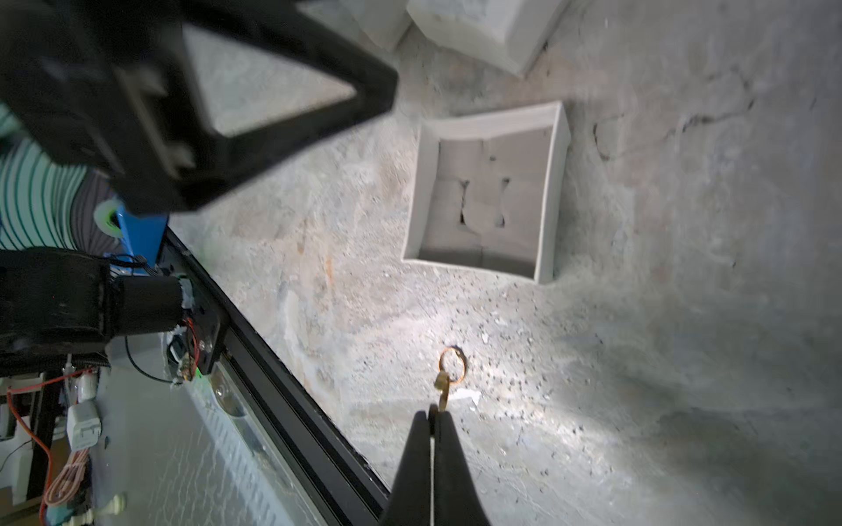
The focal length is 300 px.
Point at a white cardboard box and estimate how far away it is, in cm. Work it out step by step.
Location: (489, 172)
Opposite edges: (416, 173), (560, 194)
Apparent size = √((560 − 416)² + (194 − 173)²) = 146 px
Real size ≈ 8.6 cm
Distance = focal length × real size ÷ apparent size = 300 × 8.6 ÷ 146 = 17.7 cm
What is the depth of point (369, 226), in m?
0.222
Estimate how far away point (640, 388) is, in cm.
13.1
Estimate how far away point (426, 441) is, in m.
0.079
